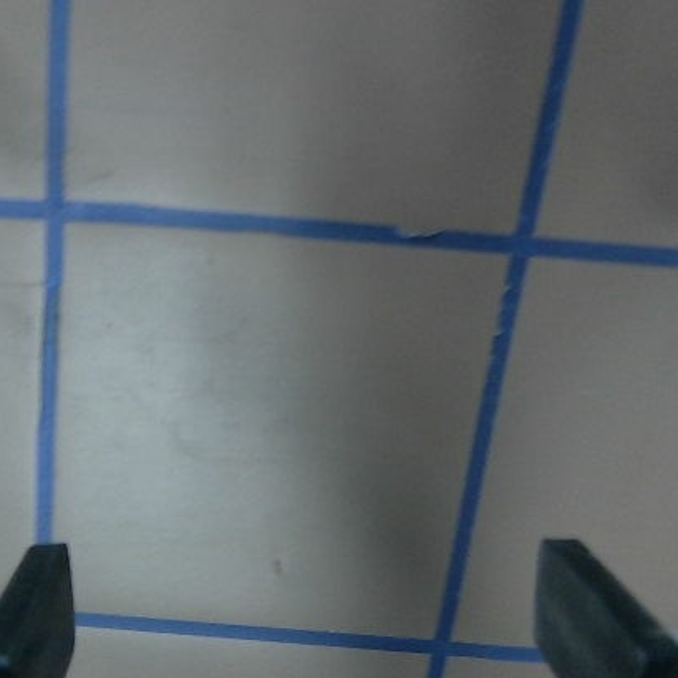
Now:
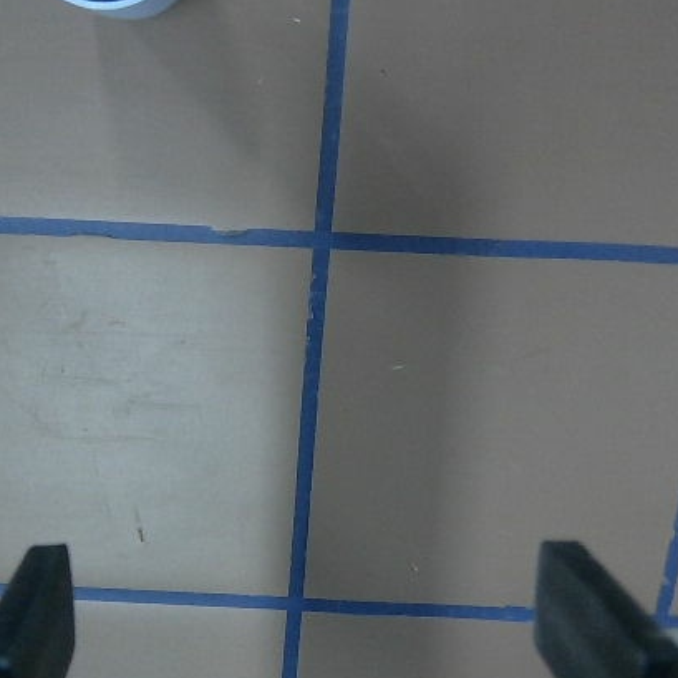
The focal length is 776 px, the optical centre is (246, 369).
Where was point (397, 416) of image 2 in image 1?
[577, 448]
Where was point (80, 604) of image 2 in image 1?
[203, 640]
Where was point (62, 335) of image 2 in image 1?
[215, 344]
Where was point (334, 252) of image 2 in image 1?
[532, 261]
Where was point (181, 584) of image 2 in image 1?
[319, 622]
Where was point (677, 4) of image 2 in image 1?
out of view
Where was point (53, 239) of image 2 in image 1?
[217, 236]
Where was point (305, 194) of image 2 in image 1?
[504, 199]
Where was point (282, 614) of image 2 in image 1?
[425, 658]
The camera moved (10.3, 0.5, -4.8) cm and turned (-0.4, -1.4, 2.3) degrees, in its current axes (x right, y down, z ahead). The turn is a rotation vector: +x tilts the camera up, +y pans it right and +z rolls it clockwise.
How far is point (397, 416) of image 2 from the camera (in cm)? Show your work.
Same point in image 1: (577, 448)
Lens distortion: small
Without the rotation = (577, 448) rotated by (0.4, 1.4, -2.3) degrees = (602, 429)
Shift in x = 602 - 397 = 205 px
Pixels from centre = 602 - 246 = 356 px
Depth = (focal length × move right - pixels from centre × move ahead) / shift = (776 × 10.3 - 356 × (-4.8)) / 205 = (7992.8 - (-1708.8)) / 205 = 9701.6 / 205 = 47.3 cm
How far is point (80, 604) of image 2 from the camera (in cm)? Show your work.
Same point in image 1: (203, 640)
Lens distortion: small
Without the rotation = (203, 640) rotated by (0.4, 1.4, -2.3) degrees = (233, 635)
Shift in x = 233 - 80 = 153 px
Pixels from centre = 233 - 246 = -13 px
Depth = (focal length × move right - pixels from centre × move ahead) / shift = (776 × 10.3 - (-13) × (-4.8)) / 153 = (7992.8 - 62.4) / 153 = 7930.4 / 153 = 51.8 cm
